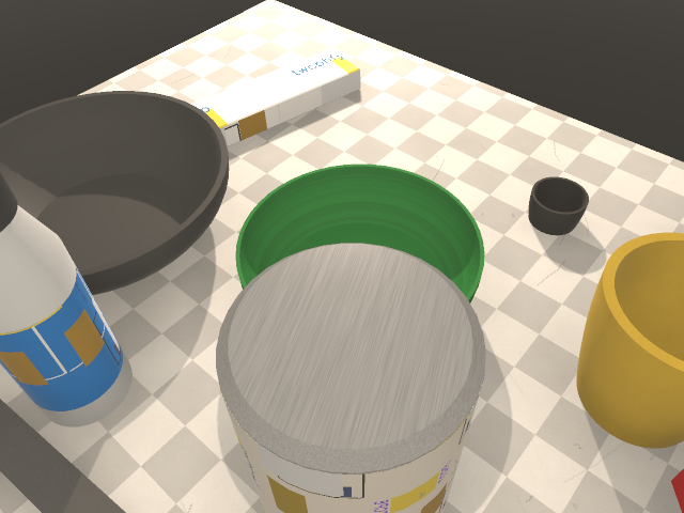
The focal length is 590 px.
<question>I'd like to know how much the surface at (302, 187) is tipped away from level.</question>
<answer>around 83°</answer>
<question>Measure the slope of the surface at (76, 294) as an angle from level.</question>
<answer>around 90°</answer>
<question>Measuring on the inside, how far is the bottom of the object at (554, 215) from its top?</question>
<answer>around 0.6 inches</answer>
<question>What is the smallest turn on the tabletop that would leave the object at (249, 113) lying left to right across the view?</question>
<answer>around 36°</answer>
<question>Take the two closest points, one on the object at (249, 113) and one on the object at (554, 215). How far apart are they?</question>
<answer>around 6.3 inches</answer>
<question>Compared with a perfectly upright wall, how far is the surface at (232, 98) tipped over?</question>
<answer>around 90°</answer>
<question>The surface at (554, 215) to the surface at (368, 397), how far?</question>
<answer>around 8.4 inches</answer>
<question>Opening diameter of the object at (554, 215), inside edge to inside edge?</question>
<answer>around 1.1 inches</answer>
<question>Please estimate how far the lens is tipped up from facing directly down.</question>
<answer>around 42°</answer>
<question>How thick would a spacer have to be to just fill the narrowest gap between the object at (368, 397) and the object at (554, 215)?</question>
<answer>around 5.5 inches</answer>
